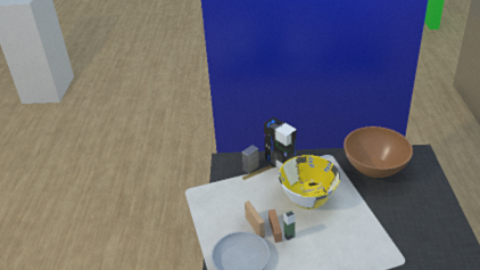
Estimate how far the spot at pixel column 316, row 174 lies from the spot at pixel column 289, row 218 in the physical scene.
About 19.7 cm
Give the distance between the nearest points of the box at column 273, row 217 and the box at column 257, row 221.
About 1.8 cm
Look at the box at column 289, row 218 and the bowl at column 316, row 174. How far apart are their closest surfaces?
About 5.0 cm
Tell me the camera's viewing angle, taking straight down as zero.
About 52 deg
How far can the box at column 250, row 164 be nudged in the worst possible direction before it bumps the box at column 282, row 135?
About 3.2 cm
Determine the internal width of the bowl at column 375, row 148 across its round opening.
About 15.5 cm
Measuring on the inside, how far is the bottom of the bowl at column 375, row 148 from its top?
About 6.6 cm
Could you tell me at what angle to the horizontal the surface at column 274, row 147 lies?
About 90 deg
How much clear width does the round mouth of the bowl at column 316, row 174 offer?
About 13.5 cm
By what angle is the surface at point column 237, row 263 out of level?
About 0 deg
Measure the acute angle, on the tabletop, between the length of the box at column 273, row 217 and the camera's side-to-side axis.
About 81 deg
